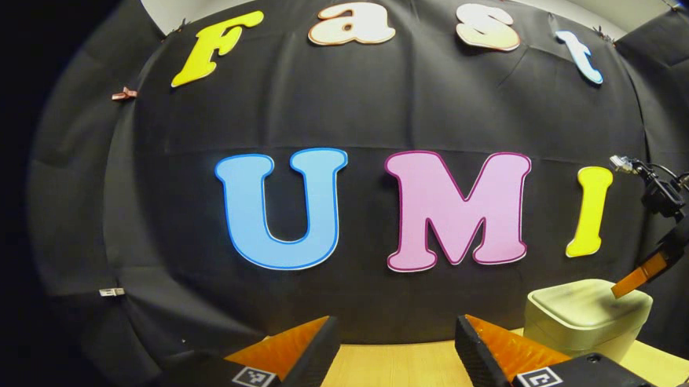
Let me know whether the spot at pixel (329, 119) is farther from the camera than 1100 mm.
No.
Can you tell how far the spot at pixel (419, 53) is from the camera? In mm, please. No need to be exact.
539 mm, roughly.
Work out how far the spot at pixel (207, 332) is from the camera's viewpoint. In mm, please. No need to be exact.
Close to 573 mm.
